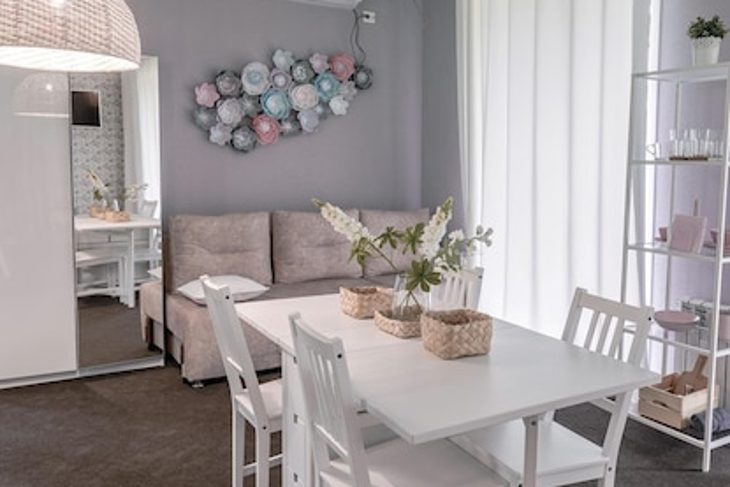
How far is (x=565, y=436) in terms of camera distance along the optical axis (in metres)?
2.11

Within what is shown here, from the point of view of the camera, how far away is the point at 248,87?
469 centimetres

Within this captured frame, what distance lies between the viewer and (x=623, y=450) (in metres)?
3.03

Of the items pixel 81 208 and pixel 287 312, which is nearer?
pixel 287 312

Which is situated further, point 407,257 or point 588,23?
point 407,257

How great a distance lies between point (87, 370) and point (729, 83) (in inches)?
148

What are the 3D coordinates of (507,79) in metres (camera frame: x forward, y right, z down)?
(4.26, 0.92, -1.06)

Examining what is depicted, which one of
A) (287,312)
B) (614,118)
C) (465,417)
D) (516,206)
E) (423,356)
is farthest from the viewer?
(516,206)

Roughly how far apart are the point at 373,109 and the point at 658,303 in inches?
104

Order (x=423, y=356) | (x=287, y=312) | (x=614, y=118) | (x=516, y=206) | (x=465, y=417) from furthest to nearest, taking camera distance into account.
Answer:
1. (x=516, y=206)
2. (x=614, y=118)
3. (x=287, y=312)
4. (x=423, y=356)
5. (x=465, y=417)

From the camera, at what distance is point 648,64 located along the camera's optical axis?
132 inches

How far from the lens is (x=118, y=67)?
8.01 feet

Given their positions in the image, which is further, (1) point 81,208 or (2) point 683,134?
(1) point 81,208

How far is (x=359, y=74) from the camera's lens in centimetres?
503

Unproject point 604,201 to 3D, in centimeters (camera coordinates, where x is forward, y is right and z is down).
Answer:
(356, 130, -23)

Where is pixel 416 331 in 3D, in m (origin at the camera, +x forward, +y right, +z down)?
(2.24, 0.17, 0.29)

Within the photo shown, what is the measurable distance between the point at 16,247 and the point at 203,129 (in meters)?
1.35

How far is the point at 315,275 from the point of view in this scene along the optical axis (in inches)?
184

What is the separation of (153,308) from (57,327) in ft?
1.72

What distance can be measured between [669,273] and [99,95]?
132 inches

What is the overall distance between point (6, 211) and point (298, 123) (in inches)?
75.3

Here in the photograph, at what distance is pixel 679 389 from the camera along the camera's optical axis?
305 cm

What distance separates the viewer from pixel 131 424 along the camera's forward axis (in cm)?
348
